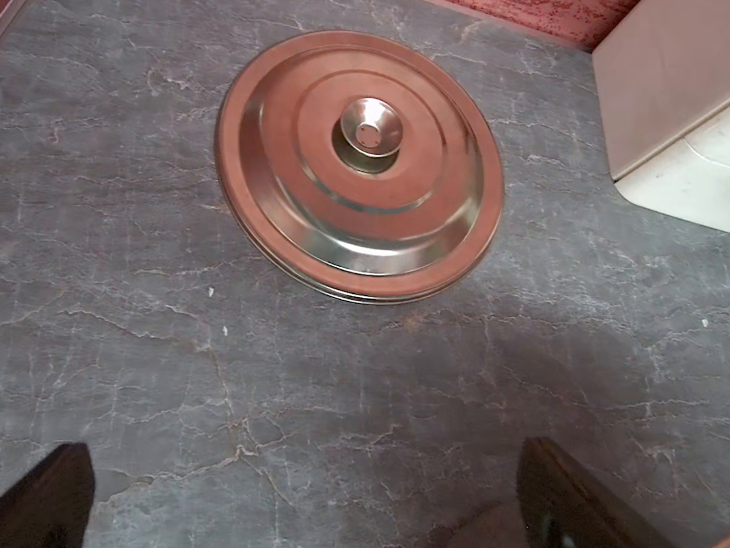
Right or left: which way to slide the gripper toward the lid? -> right
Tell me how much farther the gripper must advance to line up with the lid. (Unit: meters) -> 0.284 m
